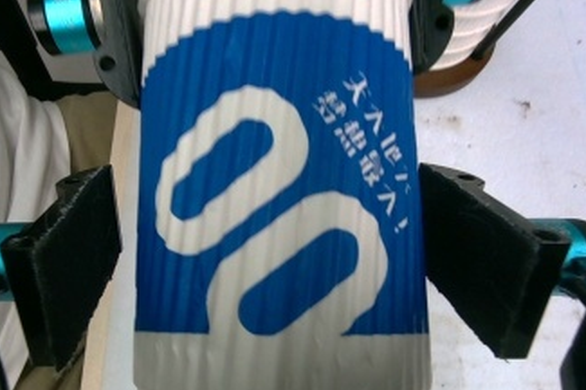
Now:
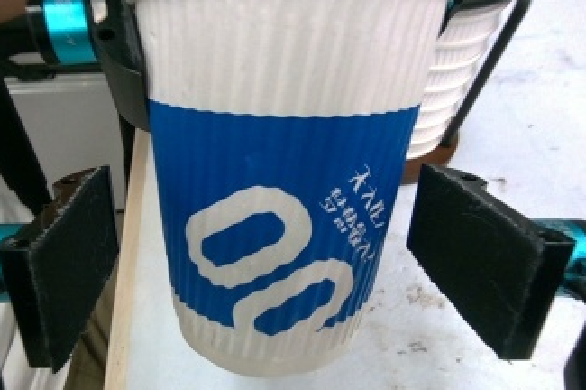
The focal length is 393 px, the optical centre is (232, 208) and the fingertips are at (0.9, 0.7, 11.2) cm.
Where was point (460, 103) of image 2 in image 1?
[507, 11]
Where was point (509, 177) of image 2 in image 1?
[535, 102]
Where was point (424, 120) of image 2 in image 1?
[461, 26]
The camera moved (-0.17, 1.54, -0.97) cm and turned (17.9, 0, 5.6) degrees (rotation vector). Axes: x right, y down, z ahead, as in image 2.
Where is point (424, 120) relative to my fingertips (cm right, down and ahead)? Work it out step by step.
In image 1: (461, 26)
Lens distortion: small
Corrected for the turn = (461, 26) rotated by (-17.9, 0, -5.6) degrees = (428, 141)
Parallax in y = 141 − 120 = 21 px
Pixels from centre = 141 − 208 = -67 px
Depth = (focal length × move down − pixels from centre × move ahead) / parallax = (393 × 1.54 − (-67) × (-0.97)) / 21 = (605.22 − 64.99) / 21 = 540.23 / 21 = 25.7 cm
Right of the camera = (x − centre x) × depth / focal length = (424 − 232) × 25.7 / 393 = 12.6 cm
Down from the camera = (y − centre y) × depth / focal length = (120 − 208) × 25.7 / 393 = -5.8 cm
Offset = (right, down, depth) − fingertips = (12.6, -5.8, 25.7) − (0.9, 0.7, 11.2) = (11.7, -6.5, 14.5) cm
Between the fingers? no
